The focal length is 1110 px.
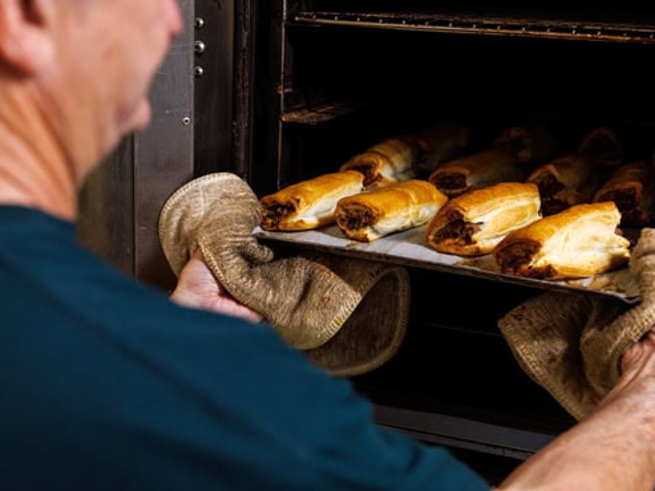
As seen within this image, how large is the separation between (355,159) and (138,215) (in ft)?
1.76

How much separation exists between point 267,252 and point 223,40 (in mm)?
428

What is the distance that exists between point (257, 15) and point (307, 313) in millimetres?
604

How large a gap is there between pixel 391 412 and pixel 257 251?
428 mm

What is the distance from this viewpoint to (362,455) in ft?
3.29

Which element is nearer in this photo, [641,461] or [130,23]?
[130,23]

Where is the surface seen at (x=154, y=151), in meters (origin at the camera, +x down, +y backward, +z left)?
(-0.18, -2.20, 0.34)

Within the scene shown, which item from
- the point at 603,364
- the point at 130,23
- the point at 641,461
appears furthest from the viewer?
the point at 603,364

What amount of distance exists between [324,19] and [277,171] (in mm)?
334

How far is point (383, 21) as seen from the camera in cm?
219

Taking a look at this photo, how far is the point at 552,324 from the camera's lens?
2.01 m

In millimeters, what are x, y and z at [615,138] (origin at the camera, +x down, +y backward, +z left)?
(-254, -2621, -685)

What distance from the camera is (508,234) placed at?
82.9 inches

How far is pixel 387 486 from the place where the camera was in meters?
1.02

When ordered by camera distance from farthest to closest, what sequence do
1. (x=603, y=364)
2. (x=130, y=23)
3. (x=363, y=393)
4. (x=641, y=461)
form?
(x=363, y=393) > (x=603, y=364) > (x=641, y=461) > (x=130, y=23)

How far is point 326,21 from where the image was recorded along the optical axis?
2174 mm

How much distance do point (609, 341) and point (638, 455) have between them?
39cm

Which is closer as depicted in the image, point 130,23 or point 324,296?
point 130,23

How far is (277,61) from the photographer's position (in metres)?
2.24

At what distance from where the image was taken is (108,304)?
937 millimetres

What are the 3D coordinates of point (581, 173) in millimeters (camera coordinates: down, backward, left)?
(-165, -2510, -577)

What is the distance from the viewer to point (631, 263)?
6.40 ft
